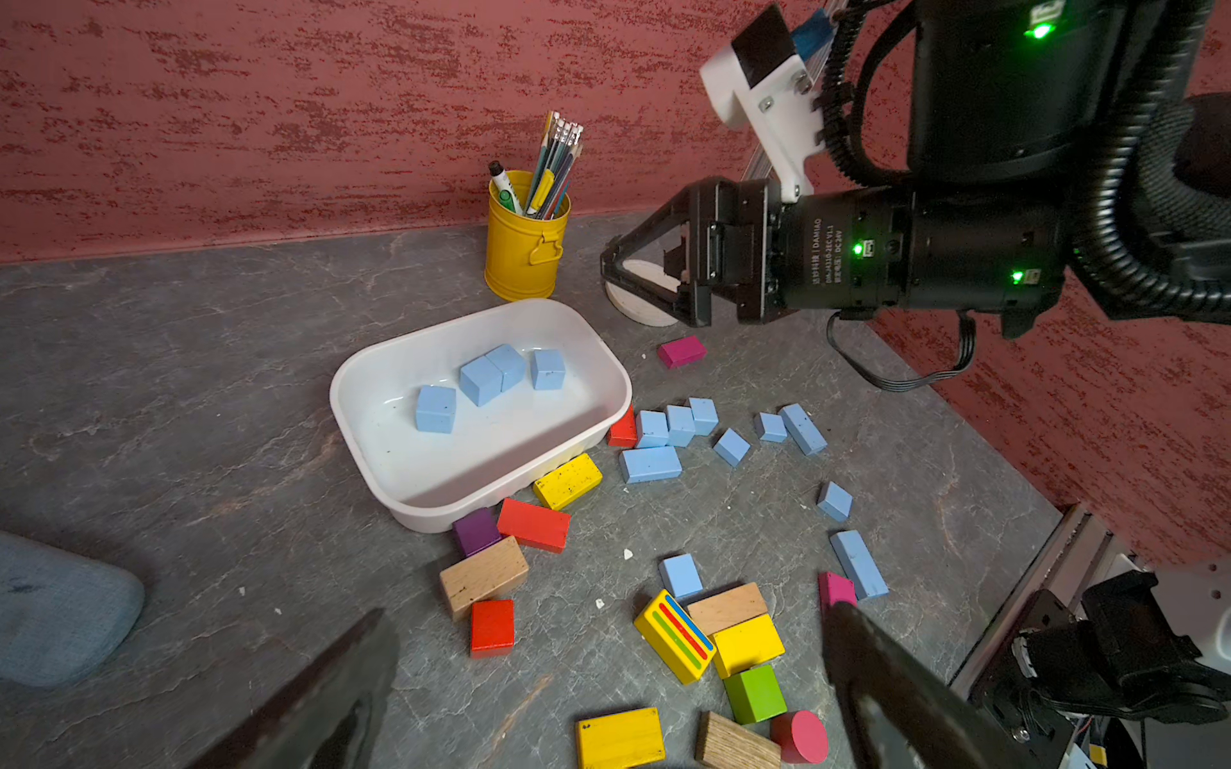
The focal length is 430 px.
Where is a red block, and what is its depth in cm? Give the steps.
Pixel: (536, 524)
Edges: (499, 517), (567, 535)
Apparent span = √((567 − 499)² + (535 − 517)²) = 70 px
Actual span ≈ 6.0 cm
Distance = focal length × actual span ÷ apparent span = 430 × 6.0 ÷ 70 = 36.9 cm
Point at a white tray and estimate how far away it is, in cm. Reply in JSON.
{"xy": [433, 476], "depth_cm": 38.6}
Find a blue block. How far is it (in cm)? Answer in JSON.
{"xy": [861, 570], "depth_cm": 43.4}
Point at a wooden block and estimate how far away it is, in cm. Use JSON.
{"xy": [489, 575], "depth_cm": 32.5}
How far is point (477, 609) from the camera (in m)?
0.310
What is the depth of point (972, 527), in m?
0.532
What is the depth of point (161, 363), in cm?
38.2
